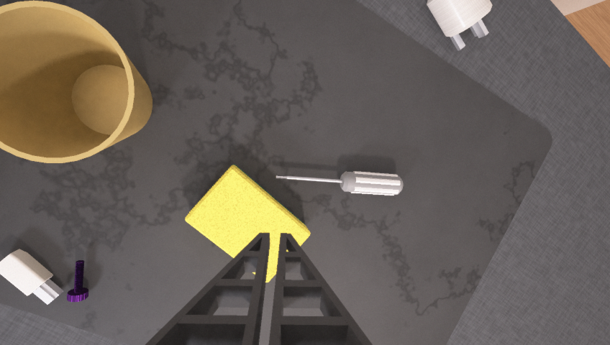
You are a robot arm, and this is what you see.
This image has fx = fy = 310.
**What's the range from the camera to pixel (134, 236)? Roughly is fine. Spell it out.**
Ten inches

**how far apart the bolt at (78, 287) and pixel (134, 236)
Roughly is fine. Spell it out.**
Two inches

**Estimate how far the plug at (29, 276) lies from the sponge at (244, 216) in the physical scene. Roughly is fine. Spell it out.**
Seven inches

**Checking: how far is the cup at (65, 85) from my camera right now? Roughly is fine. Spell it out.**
Nine inches

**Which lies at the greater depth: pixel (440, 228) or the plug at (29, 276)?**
Pixel (440, 228)

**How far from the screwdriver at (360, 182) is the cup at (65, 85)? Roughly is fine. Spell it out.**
Ten inches

